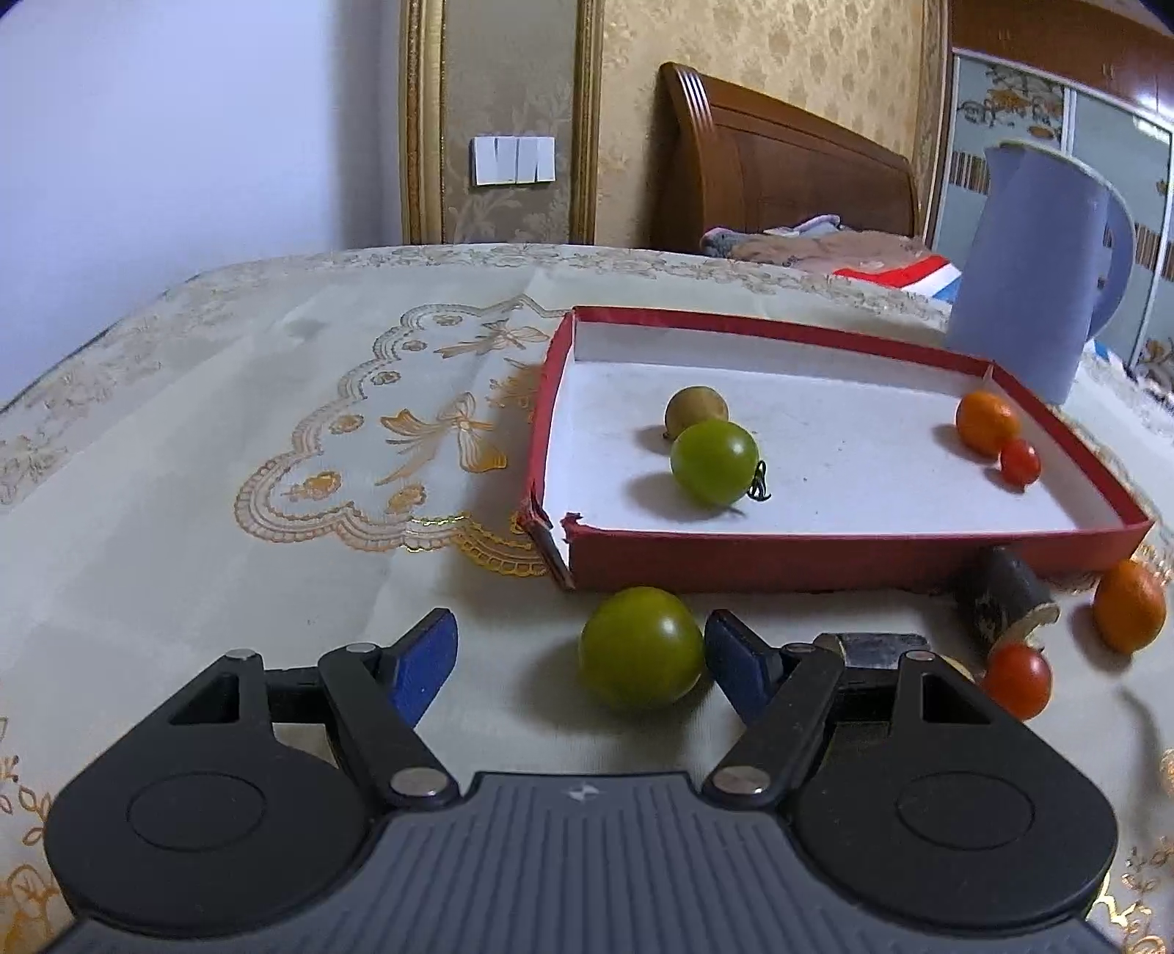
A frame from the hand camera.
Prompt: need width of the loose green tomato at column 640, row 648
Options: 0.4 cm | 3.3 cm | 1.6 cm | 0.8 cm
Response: 3.3 cm

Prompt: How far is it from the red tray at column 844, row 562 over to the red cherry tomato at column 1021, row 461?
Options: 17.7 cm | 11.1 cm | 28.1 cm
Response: 17.7 cm

